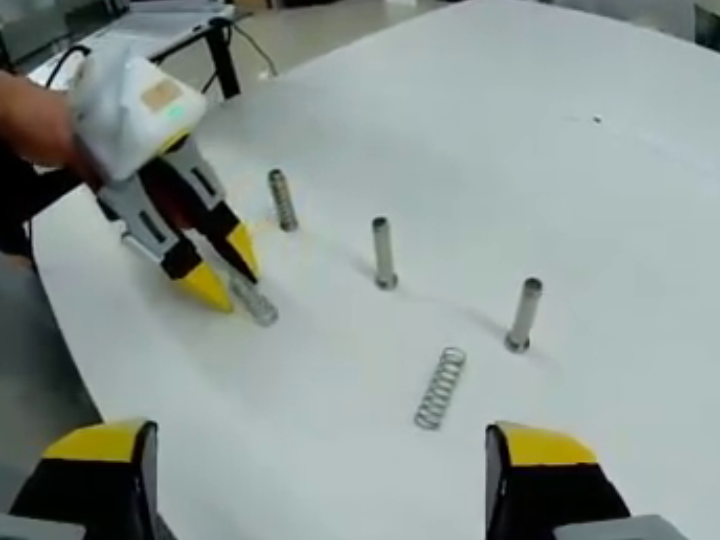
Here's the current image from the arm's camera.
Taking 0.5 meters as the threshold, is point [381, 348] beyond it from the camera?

No

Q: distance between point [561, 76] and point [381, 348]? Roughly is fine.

53 centimeters

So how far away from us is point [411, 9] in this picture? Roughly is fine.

377 centimeters

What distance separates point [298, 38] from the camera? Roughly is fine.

338 centimeters

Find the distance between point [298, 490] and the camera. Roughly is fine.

23 centimeters

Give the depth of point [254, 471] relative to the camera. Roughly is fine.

24 centimeters

